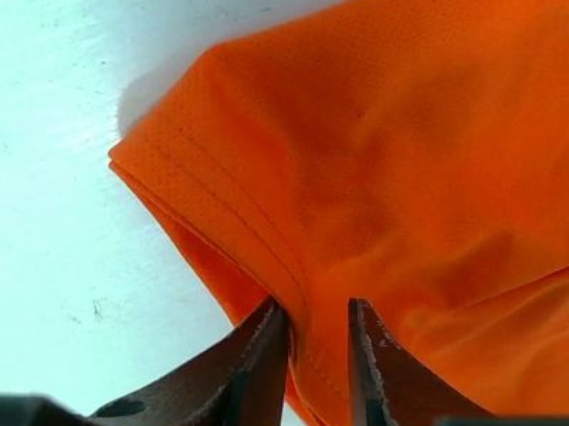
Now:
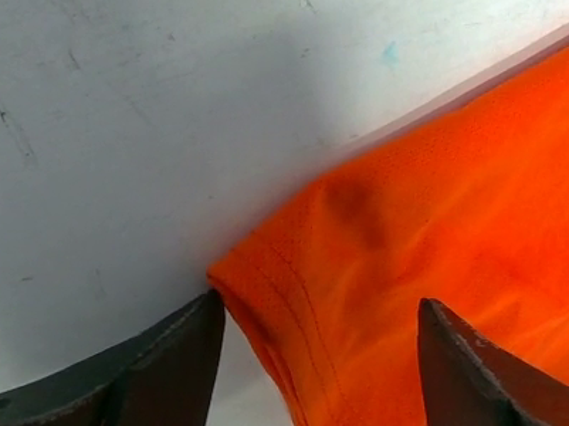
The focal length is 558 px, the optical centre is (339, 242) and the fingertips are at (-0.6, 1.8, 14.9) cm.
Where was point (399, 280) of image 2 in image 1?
[342, 186]
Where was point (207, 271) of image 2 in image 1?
[110, 159]
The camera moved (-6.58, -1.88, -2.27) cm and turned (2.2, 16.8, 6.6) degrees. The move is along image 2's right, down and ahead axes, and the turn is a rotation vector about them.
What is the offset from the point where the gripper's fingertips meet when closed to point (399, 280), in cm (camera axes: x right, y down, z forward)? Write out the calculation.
Same point in image 1: (342, 186)
Lens distortion: small
With the camera's turn undone = (342, 186) rotated by (-2.2, -16.8, -6.6) degrees = (169, 215)
Parallax in x = 169 − 399 = -230 px
Pixels from centre = 169 − 339 = -170 px
Depth = (focal length × move right − pixels from centre × move ahead) / parallax = (558 × (-6.58) − (-170) × (-2.27)) / (-230) = (-3671.64 − 385.9) / (-230) = -4057.54 / (-230) = 17.6 cm
Right of the camera = (x − centre x) × depth / focal length = (399 − 339) × 17.6 / 558 = 1.9 cm
Down from the camera = (y − centre y) × depth / focal length = (280 − 242) × 17.6 / 558 = 1.2 cm
From the fingertips = (right, down, depth) − fingertips = (1.9, 1.2, 17.6) − (-0.6, 1.8, 14.9) = (2.5, -0.6, 2.7) cm
Between the fingers? no
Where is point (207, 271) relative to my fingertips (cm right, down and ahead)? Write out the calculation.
Same point in image 1: (110, 159)
Lens distortion: small
With the camera's turn undone = (110, 159) rotated by (-2.2, -16.8, -6.6) degrees = (-122, 209)
Parallax in x = -122 − 207 = -329 px
Pixels from centre = -122 − 339 = -461 px
Depth = (focal length × move right − pixels from centre × move ahead) / parallax = (558 × (-6.58) − (-461) × (-2.27)) / (-329) = (-3671.64 − 1046.47) / (-329) = -4718.11 / (-329) = 14.3 cm
Right of the camera = (x − centre x) × depth / focal length = (207 − 339) × 14.3 / 558 = -3.4 cm
Down from the camera = (y − centre y) × depth / focal length = (271 − 242) × 14.3 / 558 = 0.7 cm
From the fingertips = (right, down, depth) − fingertips = (-3.4, 0.7, 14.3) − (-0.6, 1.8, 14.9) = (-2.8, -1.1, -0.6) cm
Between the fingers? maybe
